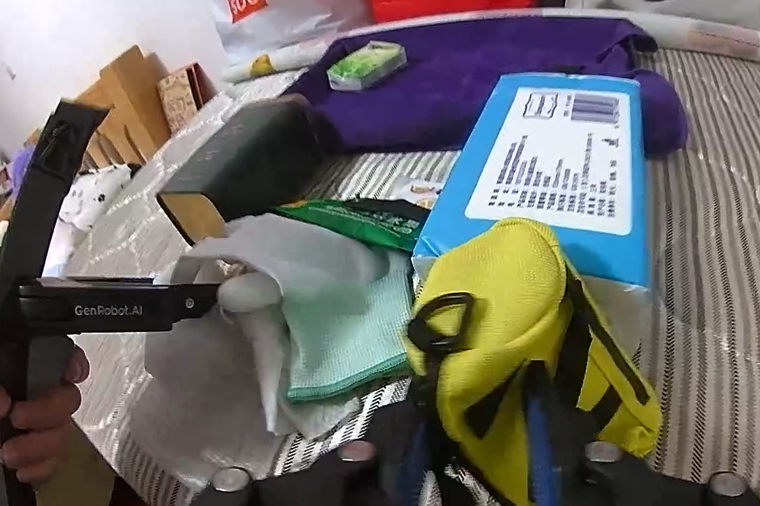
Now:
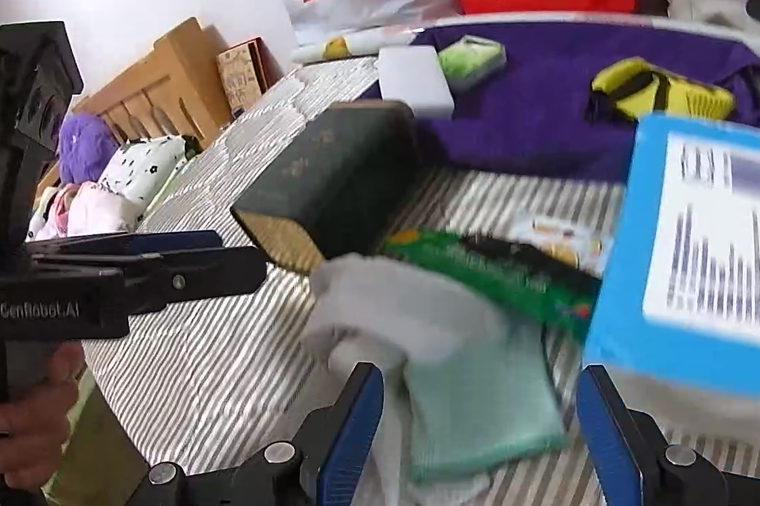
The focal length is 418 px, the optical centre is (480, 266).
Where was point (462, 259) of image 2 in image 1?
[341, 215]
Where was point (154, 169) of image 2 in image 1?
[102, 198]
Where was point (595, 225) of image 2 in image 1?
hidden
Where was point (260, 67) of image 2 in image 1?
[198, 91]
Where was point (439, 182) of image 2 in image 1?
[336, 166]
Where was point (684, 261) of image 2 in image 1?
[510, 174]
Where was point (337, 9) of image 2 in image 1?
[262, 29]
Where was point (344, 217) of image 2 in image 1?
[249, 195]
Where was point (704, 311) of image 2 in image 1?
[523, 207]
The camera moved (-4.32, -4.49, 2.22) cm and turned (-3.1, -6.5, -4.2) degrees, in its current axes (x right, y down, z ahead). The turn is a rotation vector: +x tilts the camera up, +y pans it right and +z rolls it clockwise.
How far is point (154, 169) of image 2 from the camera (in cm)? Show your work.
Match in image 1: (102, 198)
Lens distortion: too large to triangulate
Estimated depth ≈ 95.8 cm
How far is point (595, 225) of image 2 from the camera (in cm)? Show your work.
Match in image 1: hidden, so can't triangulate
Estimated depth ≈ 24.8 cm
